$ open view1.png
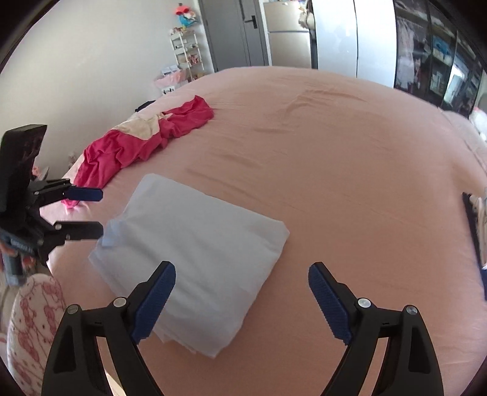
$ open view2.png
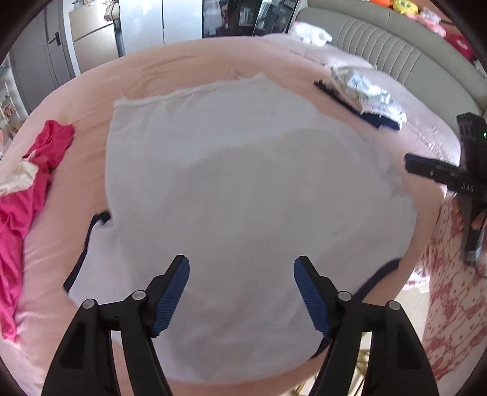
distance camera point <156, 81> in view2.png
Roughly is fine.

about 40 cm

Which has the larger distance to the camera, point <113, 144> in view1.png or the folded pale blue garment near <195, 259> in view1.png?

point <113, 144> in view1.png

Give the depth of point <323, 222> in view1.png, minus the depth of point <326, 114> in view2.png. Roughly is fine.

-15 cm

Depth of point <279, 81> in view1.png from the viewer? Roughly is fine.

about 65 cm

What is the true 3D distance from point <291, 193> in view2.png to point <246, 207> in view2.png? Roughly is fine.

about 6 cm

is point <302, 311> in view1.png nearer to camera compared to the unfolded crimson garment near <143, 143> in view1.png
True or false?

true

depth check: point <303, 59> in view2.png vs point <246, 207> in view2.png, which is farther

point <303, 59> in view2.png

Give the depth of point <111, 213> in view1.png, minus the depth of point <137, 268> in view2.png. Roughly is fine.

11 cm

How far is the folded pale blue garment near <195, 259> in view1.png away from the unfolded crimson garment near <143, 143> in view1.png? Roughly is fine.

about 32 cm

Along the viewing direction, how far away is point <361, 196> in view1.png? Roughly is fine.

about 23 cm

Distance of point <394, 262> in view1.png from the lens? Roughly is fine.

about 16 cm

